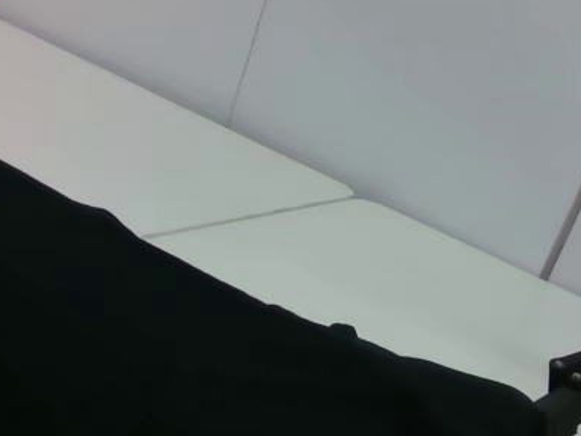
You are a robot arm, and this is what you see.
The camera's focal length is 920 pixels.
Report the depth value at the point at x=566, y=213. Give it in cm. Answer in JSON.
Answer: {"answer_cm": 87.4}
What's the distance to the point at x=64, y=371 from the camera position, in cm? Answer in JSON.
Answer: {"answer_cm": 43.1}
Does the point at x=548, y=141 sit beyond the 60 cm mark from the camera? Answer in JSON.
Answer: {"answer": true}
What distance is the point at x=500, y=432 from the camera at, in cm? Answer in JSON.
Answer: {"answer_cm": 51.0}
